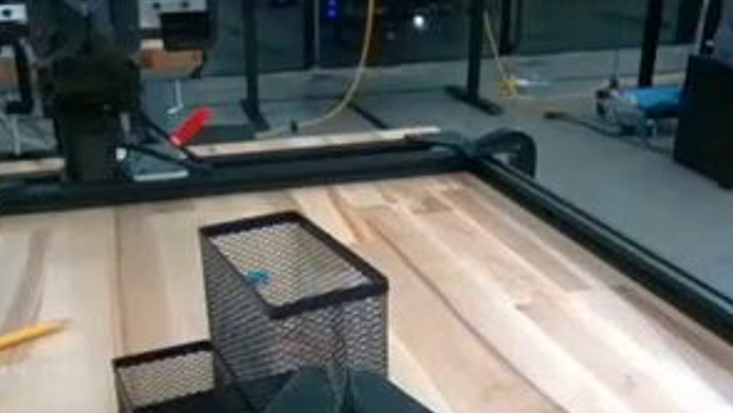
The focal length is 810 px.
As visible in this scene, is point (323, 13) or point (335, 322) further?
point (323, 13)

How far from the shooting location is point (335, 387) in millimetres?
95

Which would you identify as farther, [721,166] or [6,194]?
[721,166]

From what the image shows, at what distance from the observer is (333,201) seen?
739mm

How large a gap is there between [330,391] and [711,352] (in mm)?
447

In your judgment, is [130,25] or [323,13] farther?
[323,13]

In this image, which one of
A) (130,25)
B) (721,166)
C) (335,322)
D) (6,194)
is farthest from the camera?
(721,166)

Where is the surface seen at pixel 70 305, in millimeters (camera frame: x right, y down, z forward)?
(-203, 67, 530)

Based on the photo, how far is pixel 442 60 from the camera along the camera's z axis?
17.324 feet

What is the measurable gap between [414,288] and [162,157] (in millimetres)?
305

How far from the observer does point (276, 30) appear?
4.886 meters

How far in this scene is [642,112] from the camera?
4058mm

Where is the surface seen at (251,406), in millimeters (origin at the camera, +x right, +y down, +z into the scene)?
(-54, 94, 369)

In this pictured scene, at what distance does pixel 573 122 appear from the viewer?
4537mm

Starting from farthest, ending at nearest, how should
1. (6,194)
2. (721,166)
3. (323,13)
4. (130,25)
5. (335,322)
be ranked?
1. (323,13)
2. (721,166)
3. (6,194)
4. (130,25)
5. (335,322)

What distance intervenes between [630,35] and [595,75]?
1.353ft

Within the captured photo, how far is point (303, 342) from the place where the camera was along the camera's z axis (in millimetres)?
324

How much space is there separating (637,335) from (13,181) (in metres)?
0.547

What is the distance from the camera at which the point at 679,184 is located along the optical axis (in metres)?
3.518

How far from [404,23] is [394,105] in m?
0.646

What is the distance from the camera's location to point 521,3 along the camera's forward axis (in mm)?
5319

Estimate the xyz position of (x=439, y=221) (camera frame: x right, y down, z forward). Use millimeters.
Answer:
(59, 13, 692)

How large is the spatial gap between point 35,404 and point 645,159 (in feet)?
12.347
